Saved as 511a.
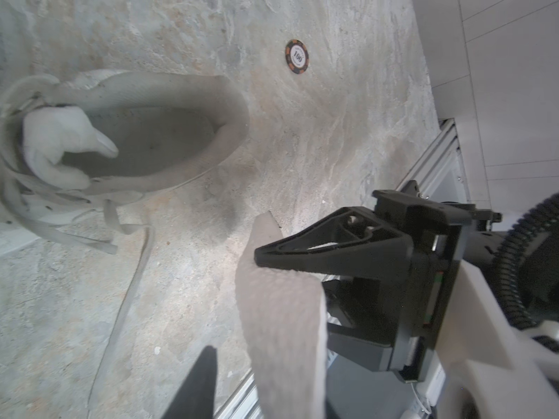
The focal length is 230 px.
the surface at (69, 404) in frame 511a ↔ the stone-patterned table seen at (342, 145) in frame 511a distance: 47 centimeters
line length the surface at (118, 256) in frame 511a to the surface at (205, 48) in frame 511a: 23 centimeters
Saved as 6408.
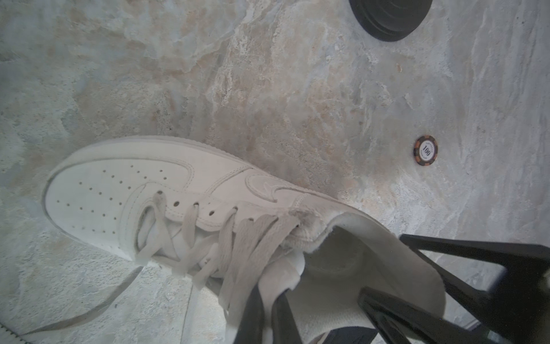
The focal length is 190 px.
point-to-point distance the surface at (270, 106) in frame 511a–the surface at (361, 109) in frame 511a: 20 centimeters
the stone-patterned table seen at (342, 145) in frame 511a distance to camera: 42 centimeters
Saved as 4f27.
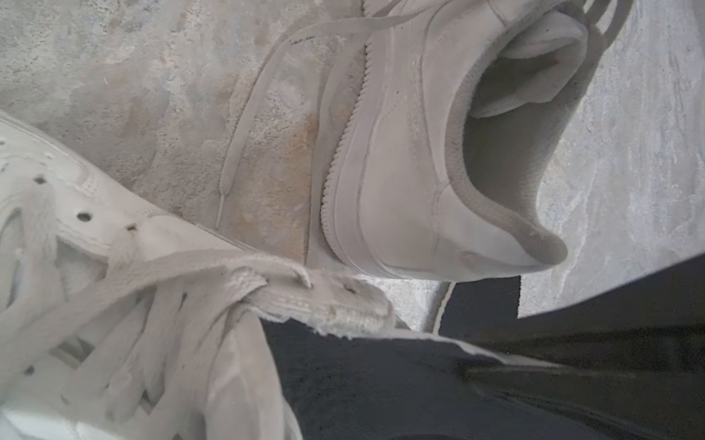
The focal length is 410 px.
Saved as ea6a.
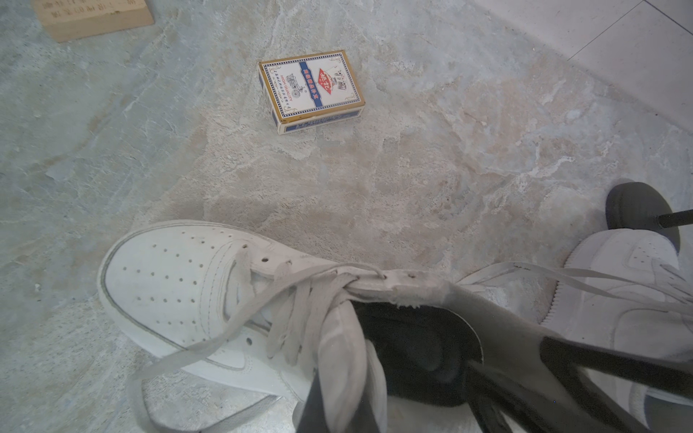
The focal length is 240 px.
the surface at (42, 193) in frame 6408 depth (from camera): 17 centimeters
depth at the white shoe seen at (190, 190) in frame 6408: 13 centimeters
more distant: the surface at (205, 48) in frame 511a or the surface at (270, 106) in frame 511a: the surface at (270, 106) in frame 511a
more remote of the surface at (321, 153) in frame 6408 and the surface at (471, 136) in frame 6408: the surface at (471, 136) in frame 6408
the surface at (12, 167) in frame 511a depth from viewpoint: 10 centimeters
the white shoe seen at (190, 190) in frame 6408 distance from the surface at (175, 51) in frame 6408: 13 centimeters
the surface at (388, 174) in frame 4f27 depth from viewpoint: 22 centimeters
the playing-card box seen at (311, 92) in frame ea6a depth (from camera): 22 centimeters
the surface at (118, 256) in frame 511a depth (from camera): 22 centimeters
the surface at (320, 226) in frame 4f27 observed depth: 26 centimeters
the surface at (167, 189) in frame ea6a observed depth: 19 centimeters
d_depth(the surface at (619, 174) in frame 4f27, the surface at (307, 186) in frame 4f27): 22 centimeters
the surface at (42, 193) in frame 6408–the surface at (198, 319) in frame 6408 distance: 18 centimeters
